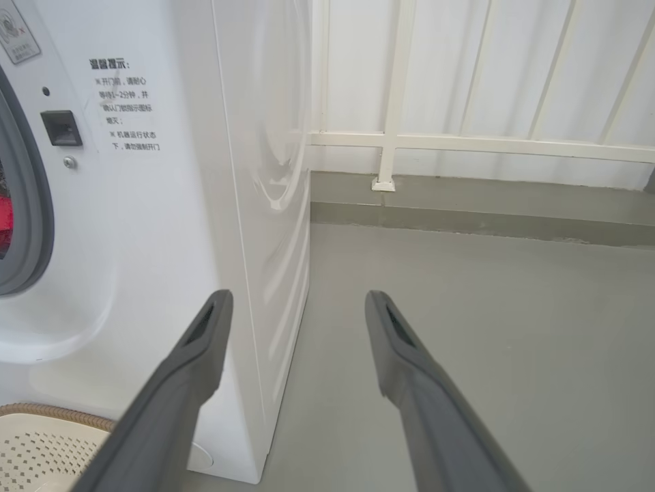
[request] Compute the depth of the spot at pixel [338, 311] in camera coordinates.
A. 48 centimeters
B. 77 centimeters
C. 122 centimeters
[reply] B
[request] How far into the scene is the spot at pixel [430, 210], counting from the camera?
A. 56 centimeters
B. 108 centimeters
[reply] B
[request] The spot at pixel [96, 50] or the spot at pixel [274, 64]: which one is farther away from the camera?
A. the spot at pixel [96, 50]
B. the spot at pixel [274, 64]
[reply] B
